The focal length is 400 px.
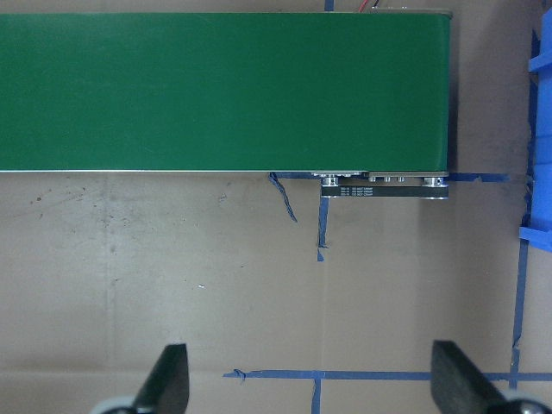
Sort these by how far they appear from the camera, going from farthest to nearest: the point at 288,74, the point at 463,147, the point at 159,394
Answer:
1. the point at 463,147
2. the point at 288,74
3. the point at 159,394

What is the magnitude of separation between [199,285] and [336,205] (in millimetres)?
186

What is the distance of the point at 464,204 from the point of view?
46.8 cm

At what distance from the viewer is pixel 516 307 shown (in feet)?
1.570

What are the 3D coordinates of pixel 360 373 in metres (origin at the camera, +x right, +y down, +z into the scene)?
(0.100, 0.200, 0.483)

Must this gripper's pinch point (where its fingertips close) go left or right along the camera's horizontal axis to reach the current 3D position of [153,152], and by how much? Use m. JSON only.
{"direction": "left", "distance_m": 0.133}

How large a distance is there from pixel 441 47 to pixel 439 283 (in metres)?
0.263

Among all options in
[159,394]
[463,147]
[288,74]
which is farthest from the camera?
[463,147]

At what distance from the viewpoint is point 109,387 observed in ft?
1.583

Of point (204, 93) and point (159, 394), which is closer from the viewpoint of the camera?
point (159, 394)

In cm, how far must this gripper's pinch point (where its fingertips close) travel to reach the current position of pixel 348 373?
36.0

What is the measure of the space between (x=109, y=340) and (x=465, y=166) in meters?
0.466

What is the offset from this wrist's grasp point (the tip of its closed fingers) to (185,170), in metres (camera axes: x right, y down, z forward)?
(-0.102, -0.094, 0.233)

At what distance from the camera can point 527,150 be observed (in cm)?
46.4

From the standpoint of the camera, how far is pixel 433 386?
0.474ft

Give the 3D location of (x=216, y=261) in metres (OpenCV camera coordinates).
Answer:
(-0.072, 0.064, 0.472)

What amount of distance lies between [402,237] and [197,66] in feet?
0.965

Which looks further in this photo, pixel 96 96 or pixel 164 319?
pixel 164 319

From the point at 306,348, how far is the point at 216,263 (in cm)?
14.9

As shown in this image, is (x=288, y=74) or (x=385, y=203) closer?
(x=288, y=74)

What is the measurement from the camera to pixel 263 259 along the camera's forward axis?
472mm

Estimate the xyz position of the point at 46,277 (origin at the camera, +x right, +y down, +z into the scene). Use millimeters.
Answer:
(-273, 83, 472)

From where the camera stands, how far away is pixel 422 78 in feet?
1.273

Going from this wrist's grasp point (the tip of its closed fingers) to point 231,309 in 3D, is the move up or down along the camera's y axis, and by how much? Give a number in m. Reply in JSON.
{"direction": "down", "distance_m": 0.064}

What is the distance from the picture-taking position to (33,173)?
462 millimetres

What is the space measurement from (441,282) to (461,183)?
0.391ft

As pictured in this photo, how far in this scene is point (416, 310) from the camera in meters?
0.478
